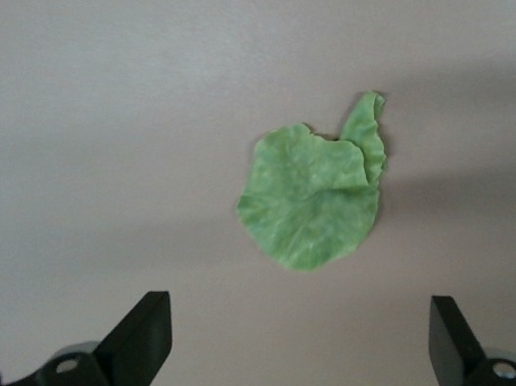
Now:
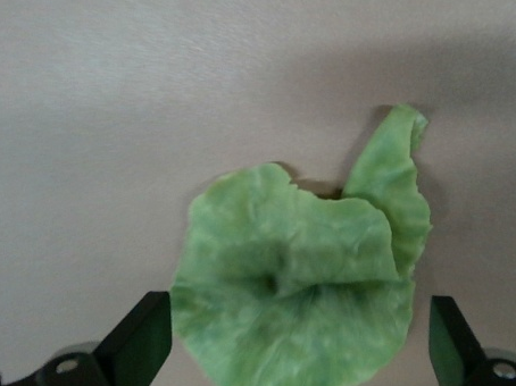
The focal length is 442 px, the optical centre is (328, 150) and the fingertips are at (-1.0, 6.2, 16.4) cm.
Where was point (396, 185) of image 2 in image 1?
[366, 134]
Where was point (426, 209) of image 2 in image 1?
[382, 146]
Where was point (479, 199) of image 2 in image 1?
[414, 143]
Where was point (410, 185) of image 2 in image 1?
[374, 133]
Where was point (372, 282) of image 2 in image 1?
[354, 187]
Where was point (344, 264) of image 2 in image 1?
[338, 177]
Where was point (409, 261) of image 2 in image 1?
[374, 176]
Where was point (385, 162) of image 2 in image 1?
[361, 122]
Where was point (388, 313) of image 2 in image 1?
[363, 208]
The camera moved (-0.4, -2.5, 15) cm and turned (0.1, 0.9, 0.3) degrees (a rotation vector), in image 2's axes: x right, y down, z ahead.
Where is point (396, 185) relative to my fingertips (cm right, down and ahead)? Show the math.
In image 1: (366, 134)
Lens distortion: small
With the camera's turn undone = (366, 134) rotated by (-0.1, -0.9, -0.3) degrees = (359, 135)
Disparity in y = 135 − 185 = -50 px
Pixels from centre = 135 − 150 = -15 px
Depth = (focal length × move down − pixels from centre × move ahead) ÷ disparity = (442 × (-2.5) − (-15) × 15) ÷ (-50) = (-1105 − (-225)) ÷ (-50) = -880 ÷ (-50) = 17.6 cm
Right of the camera = (x − centre x) × depth ÷ focal length = (396 − 328) × 17.6 ÷ 442 = 2.7 cm
Down from the camera = (y − centre y) × depth ÷ focal length = (185 − 150) × 17.6 ÷ 442 = 1.4 cm
Offset = (right, down, depth) − fingertips = (2.7, 1.4, 17.6) − (-1.0, 6.2, 16.4) = (3.7, -4.8, 1.2) cm
Would closing now pinch that exact spot? no
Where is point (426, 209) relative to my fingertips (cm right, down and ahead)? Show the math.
In image 1: (382, 146)
Lens distortion: small
With the camera's turn undone = (382, 146) rotated by (-0.1, -0.9, -0.3) degrees = (375, 147)
Disparity in y = 147 − 209 = -62 px
Pixels from centre = 147 − 150 = -3 px
Depth = (focal length × move down − pixels from centre × move ahead) ÷ disparity = (442 × (-2.5) − (-3) × 15) ÷ (-62) = (-1105 − (-45)) ÷ (-62) = -1060 ÷ (-62) = 17.1 cm
Right of the camera = (x − centre x) × depth ÷ focal length = (426 − 328) × 17.1 ÷ 442 = 3.8 cm
Down from the camera = (y − centre y) × depth ÷ focal length = (209 − 150) × 17.1 ÷ 442 = 2.3 cm
Offset = (right, down, depth) − fingertips = (3.8, 2.3, 17.1) − (-1.0, 6.2, 16.4) = (4.8, -3.9, 0.7) cm
Would closing now pinch that exact spot? no
